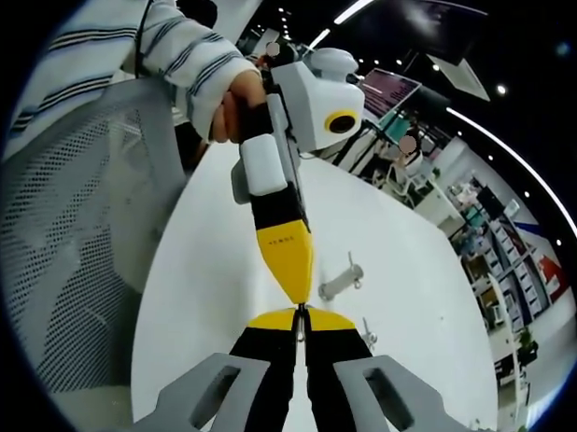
The spot at pixel column 429, row 216 is it farther from camera than the spot at pixel column 155, row 160? -> yes
The spot at pixel column 428, row 173 is less than 6.8 meters from camera, true? -> yes
What is the distance between the spot at pixel column 157, row 229 and the spot at pixel column 155, row 160, measured point to point? Tell me briefly. -> Approximately 0.085 meters.
Can you tell how much farther the camera is from the spot at pixel column 369, row 204 than from the spot at pixel column 157, row 229? Answer in a sentence. -> The spot at pixel column 369, row 204 is 0.308 meters farther back.
Quick check: how far is the spot at pixel column 369, row 204 from the spot at pixel column 140, row 324? Tell me briefly. -> Looks like 0.551 meters.
If I drew a straight line from the spot at pixel column 429, row 216 to the spot at pixel column 428, row 173, how long would it be? Tell me briefly. -> Close to 0.743 meters.
